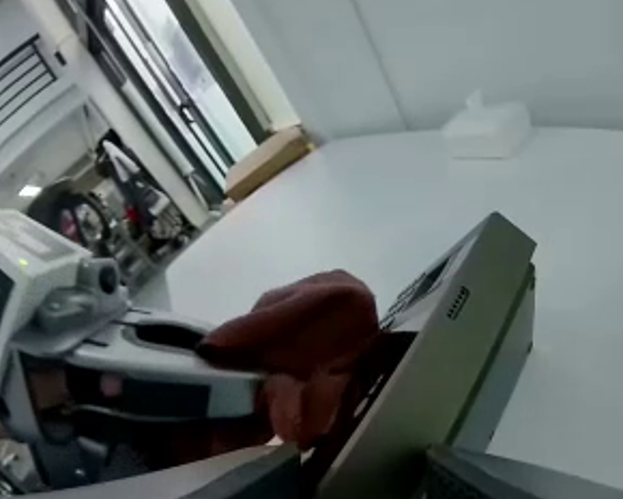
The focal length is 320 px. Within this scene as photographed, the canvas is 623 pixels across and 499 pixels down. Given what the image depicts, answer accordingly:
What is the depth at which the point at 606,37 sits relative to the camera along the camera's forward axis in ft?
1.012

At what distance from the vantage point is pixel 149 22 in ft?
6.540

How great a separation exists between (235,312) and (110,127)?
171.68 inches

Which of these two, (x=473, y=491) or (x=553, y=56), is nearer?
(x=473, y=491)

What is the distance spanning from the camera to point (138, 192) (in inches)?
145.34

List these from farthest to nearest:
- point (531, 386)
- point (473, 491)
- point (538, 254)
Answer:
1. point (538, 254)
2. point (531, 386)
3. point (473, 491)

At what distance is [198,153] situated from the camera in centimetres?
298.4

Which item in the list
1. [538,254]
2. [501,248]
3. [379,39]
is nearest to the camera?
[501,248]

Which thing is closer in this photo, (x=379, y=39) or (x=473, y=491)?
(x=473, y=491)

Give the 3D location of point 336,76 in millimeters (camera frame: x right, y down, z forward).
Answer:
(54, -445, 794)

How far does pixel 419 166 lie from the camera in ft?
1.658

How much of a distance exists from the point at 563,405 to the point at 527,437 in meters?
0.031

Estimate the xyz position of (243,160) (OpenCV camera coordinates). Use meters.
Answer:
(-0.237, -0.311, 1.127)

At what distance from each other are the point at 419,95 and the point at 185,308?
0.633 metres

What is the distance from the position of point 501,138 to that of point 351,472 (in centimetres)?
42.8

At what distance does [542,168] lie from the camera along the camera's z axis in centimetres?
33.2

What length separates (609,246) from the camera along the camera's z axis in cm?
20.5

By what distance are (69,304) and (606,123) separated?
2.192 ft

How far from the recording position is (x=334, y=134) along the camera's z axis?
950 millimetres

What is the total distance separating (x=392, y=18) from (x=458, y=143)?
13.44 inches

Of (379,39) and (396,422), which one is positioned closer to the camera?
(396,422)

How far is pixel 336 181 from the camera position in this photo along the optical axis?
2.126ft

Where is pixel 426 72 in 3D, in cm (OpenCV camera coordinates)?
(22.2, -36.5, 59.8)
